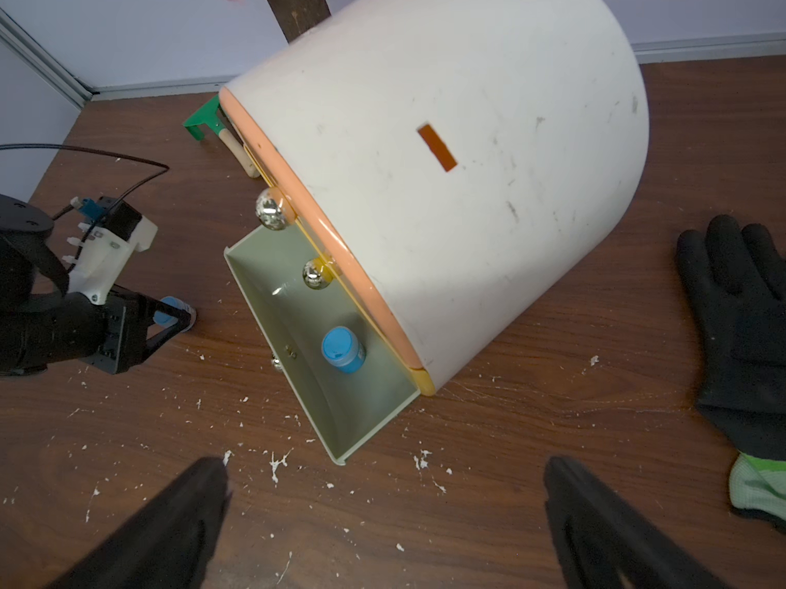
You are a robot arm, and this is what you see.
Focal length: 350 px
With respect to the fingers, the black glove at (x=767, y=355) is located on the right.
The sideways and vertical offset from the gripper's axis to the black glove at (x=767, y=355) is 12.9 in to the right and 3.6 in down.
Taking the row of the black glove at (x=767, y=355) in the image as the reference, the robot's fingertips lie below it.
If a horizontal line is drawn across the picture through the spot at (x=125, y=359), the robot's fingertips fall below it.
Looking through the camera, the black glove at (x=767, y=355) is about 11.3 in away.
